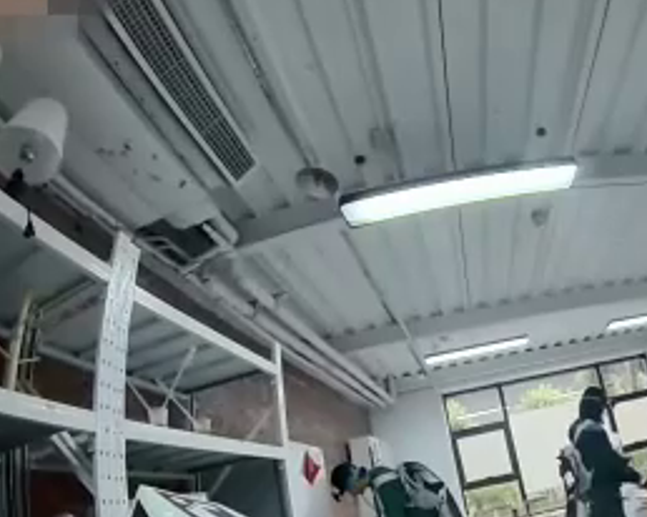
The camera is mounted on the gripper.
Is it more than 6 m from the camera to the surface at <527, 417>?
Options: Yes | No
No

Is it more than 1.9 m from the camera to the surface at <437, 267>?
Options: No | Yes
Yes

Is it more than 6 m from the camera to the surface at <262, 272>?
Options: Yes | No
No

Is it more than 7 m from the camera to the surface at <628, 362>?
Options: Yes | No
No

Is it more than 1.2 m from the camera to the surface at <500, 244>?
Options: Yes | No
Yes

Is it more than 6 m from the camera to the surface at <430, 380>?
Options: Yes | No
No

